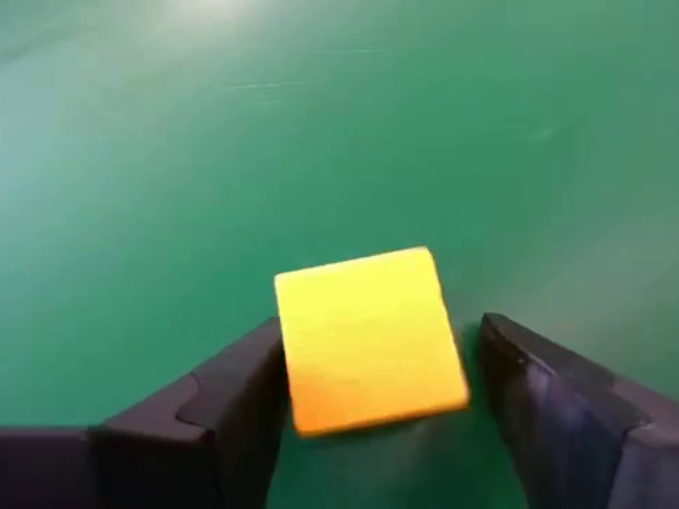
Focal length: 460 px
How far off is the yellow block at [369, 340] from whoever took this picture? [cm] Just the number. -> 7.9
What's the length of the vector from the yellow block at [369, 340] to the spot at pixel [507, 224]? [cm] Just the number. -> 6.1
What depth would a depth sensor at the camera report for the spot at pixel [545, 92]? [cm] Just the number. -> 13.3
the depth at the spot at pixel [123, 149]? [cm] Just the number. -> 13.0
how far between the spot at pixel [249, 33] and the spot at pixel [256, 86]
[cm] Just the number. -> 2.1
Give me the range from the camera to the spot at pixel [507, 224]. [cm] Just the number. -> 12.0
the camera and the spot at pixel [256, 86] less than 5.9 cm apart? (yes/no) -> no
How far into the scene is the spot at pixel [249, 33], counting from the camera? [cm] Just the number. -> 14.3
